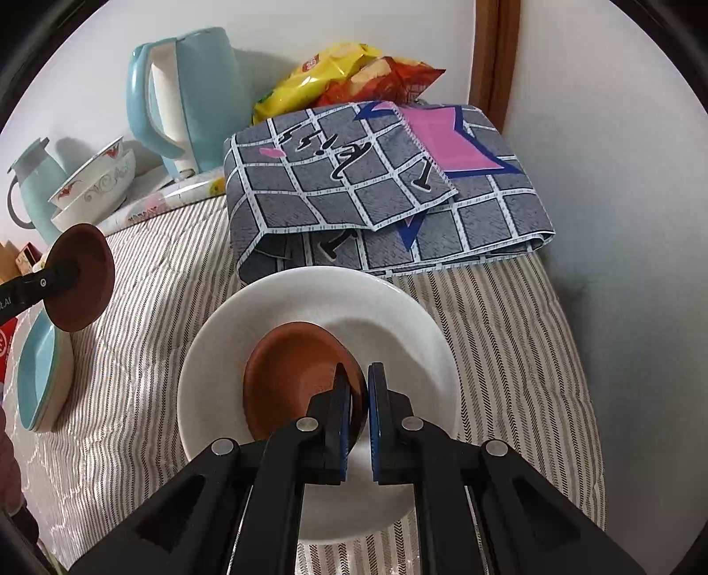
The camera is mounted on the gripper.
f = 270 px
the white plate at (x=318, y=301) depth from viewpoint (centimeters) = 14
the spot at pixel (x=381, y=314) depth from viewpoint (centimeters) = 13
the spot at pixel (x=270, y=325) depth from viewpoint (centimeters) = 13
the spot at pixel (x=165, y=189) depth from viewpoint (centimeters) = 25
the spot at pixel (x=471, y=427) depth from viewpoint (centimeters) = 14
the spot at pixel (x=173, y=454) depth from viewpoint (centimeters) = 13
